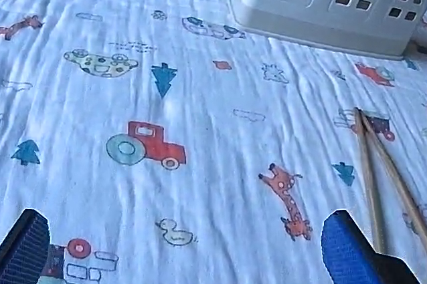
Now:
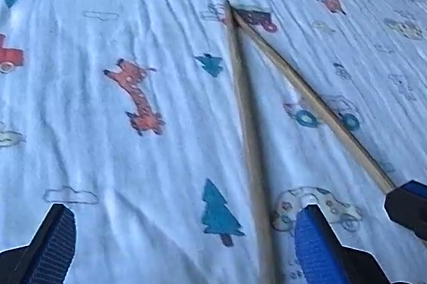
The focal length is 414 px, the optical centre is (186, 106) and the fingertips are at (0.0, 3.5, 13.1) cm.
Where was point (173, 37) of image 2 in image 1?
[312, 143]
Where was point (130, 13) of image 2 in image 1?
[275, 115]
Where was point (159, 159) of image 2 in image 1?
[309, 263]
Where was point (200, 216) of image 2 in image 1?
out of view
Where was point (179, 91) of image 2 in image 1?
[322, 199]
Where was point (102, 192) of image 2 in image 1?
out of view
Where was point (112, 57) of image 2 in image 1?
[264, 161]
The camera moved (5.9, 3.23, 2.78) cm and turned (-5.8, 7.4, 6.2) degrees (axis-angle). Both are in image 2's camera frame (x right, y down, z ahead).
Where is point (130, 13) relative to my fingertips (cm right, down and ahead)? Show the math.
Same point in image 1: (275, 115)
Lens distortion: small
With the camera's turn undone = (275, 115) rotated by (5.8, -7.4, -6.2) degrees = (219, 67)
Shift in x = 219 - 130 = 89 px
Pixels from centre = 219 - 186 = 33 px
Depth = (focal length * move right - pixels from centre * move ahead) / shift = (414 * 5.9 - 33 * 2.78) / 89 = (2442.6 - 91.74) / 89 = 2350.86 / 89 = 26.4 cm
Right of the camera ≈ -3.6 cm
Down from the camera ≈ -6.1 cm
From the fingertips = (right, down, depth) - fingertips = (-3.6, -6.1, 26.4) - (0.0, 3.5, 13.1) = (-3.6, -9.6, 13.3) cm
Is that point where the fingertips would close? no
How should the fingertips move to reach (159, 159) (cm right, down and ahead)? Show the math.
Same point in image 1: (309, 263)
Lens distortion: too large to triangulate
Estimated depth ≈ 19.0 cm
Right of the camera = (x - centre x) * depth / focal length = (159 - 186) * 19.0 / 414 = -1.2 cm
Down from the camera = (y - centre y) * depth / focal length = (159 - 106) * 19.0 / 414 = 2.4 cm
From the fingertips = (right, down, depth) - fingertips = (-1.2, 2.4, 19.0) - (0.0, 3.5, 13.1) = (-1.2, -1.1, 5.9) cm
Is that point where the fingertips would close? no
